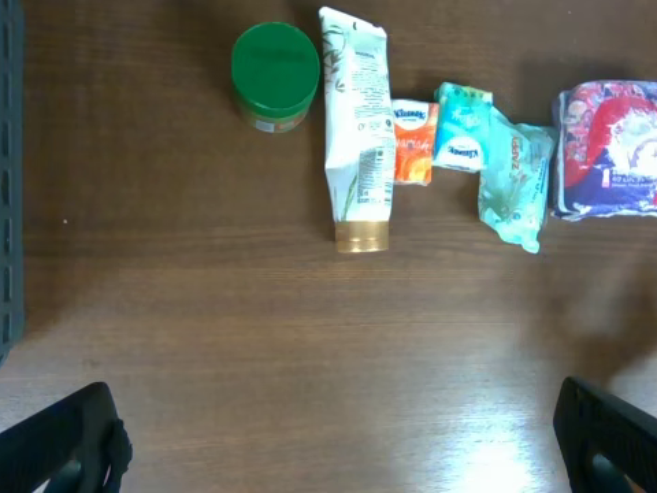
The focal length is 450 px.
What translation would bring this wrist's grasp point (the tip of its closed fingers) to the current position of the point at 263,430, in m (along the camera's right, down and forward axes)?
(-0.063, 0.140, 0.325)

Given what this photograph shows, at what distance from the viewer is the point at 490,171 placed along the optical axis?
413 mm

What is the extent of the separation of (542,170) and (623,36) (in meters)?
0.194

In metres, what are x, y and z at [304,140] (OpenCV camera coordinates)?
(-0.022, -0.100, 0.419)

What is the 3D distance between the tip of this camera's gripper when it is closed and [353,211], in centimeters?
29.5

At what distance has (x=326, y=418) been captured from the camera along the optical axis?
0.428m

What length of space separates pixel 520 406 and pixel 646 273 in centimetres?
20.2

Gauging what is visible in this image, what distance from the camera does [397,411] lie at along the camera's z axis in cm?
43.7

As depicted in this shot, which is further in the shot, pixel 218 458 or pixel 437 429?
pixel 437 429

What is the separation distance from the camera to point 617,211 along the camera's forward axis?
410 mm

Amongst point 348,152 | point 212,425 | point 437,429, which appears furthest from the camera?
point 437,429

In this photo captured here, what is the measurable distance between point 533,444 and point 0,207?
1.755 feet

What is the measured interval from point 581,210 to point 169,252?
382mm

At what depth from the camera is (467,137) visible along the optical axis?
0.409m

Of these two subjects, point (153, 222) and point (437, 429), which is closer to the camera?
point (153, 222)

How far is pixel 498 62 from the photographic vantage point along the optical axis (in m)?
0.443

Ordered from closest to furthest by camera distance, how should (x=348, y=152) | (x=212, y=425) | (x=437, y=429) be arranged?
(x=348, y=152), (x=212, y=425), (x=437, y=429)

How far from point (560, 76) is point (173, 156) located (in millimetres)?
396

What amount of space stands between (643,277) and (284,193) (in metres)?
0.398

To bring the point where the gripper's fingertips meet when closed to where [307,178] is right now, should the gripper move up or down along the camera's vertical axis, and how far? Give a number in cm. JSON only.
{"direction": "up", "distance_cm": 9.8}

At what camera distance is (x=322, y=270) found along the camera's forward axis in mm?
424

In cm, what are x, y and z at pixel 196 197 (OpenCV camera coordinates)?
(-12.0, -4.4, 40.7)

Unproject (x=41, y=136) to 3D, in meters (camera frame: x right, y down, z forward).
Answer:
(-0.248, -0.095, 0.388)

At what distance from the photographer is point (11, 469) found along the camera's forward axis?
0.066m

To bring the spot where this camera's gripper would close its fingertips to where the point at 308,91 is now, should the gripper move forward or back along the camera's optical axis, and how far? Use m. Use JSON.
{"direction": "forward", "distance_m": 0.240}

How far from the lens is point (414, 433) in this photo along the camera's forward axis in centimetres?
44.0
